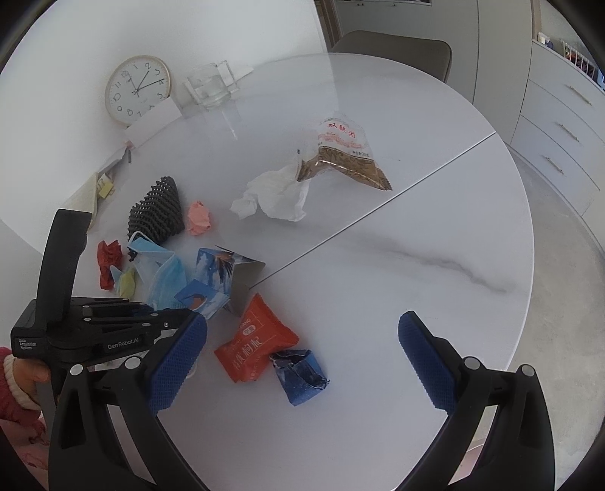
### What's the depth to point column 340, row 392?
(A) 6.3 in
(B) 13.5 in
A

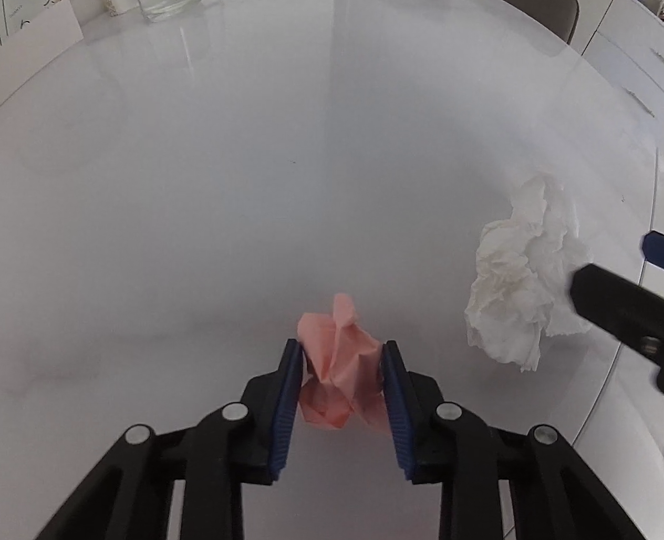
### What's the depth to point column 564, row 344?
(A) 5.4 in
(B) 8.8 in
A

